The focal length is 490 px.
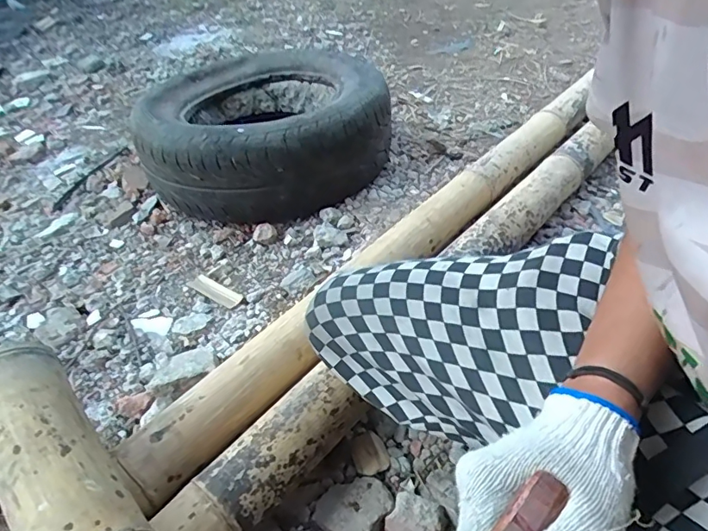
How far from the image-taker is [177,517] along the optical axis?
0.505 m

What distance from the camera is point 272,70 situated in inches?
54.70

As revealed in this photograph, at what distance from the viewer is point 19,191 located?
1190 millimetres

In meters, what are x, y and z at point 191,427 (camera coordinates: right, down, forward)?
(-0.197, 0.197, 0.596)

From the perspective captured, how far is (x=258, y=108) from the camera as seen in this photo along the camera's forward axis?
1403 mm

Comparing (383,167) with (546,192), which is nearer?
(546,192)

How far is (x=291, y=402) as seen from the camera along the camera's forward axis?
0.611 metres

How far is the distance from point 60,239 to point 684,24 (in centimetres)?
111.7

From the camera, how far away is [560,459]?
0.279m

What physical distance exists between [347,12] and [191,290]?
6.638 feet

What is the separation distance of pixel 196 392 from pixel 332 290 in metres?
0.225

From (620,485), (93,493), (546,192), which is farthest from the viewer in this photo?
(546,192)

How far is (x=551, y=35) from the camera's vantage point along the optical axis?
195.4 cm

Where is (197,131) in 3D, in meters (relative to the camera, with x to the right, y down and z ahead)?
(-0.310, -0.265, 0.972)

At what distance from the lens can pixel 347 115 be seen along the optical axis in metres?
1.028

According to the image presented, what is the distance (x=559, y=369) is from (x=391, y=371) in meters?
0.164

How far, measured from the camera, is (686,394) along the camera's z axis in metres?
0.353

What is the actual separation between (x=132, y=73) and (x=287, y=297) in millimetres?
1537

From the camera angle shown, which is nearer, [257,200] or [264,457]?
[264,457]

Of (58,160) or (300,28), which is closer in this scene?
(58,160)

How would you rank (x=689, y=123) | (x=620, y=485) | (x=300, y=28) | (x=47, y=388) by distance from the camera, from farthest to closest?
(x=300, y=28)
(x=47, y=388)
(x=620, y=485)
(x=689, y=123)

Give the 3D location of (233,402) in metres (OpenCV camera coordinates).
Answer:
(-0.154, 0.174, 0.625)

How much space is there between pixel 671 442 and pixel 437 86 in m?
1.537
